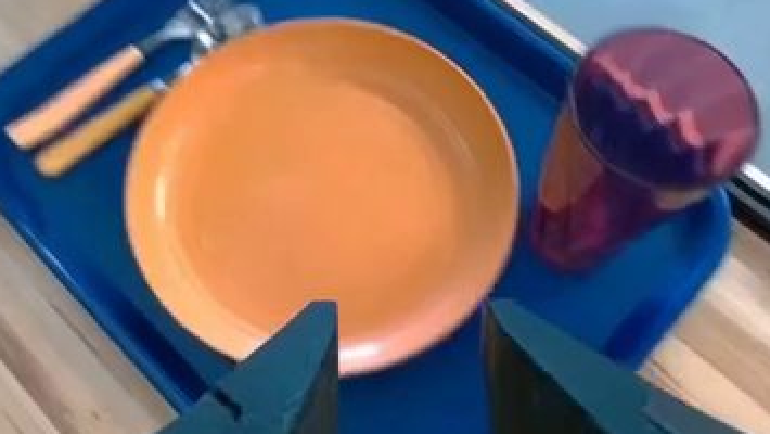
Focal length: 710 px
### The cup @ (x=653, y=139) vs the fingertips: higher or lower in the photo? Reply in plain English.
In the photo, the cup @ (x=653, y=139) appears higher than the fingertips.

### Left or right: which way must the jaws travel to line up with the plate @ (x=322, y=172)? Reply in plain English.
In this image, the plate @ (x=322, y=172) sits on the gripper's left.

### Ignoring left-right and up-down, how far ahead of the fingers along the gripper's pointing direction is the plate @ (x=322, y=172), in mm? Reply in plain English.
Ignoring sideways offset, the plate @ (x=322, y=172) is ahead of the fingertips along the gripper's pointing direction by 367 millimeters.

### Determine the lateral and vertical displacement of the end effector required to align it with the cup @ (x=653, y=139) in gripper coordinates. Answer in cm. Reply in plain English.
The sideways and vertical offset from the gripper's axis to the cup @ (x=653, y=139) is 12.9 centimeters to the right and 2.9 centimeters down.

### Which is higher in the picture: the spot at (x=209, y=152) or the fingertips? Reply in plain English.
The spot at (x=209, y=152) is higher in the picture.

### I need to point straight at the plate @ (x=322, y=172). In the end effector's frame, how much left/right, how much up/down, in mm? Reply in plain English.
To line the gripper up with the plate @ (x=322, y=172) in its own frame, it should move 32 millimeters to the left and 92 millimeters down.

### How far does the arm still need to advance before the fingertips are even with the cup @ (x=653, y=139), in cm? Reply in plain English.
Along the tool axis, the cup @ (x=653, y=139) sits beyond the tool tip by 22.2 centimeters.

